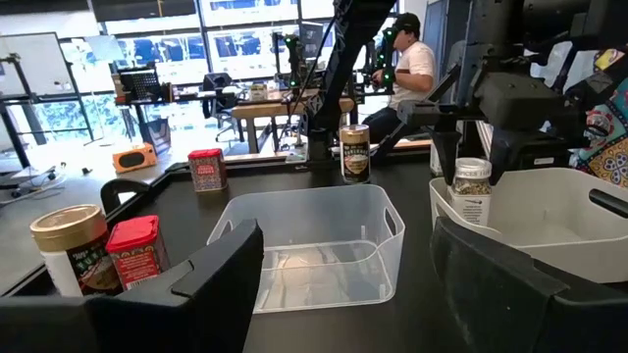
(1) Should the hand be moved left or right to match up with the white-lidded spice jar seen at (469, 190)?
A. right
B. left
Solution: A. right
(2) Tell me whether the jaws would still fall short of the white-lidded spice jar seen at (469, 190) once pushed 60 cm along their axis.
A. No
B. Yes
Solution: A. No
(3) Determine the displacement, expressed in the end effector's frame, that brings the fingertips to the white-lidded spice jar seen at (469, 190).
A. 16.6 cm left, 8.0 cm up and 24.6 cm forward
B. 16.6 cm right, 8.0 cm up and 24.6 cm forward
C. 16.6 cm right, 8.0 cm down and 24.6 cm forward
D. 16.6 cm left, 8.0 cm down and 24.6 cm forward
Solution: C. 16.6 cm right, 8.0 cm down and 24.6 cm forward
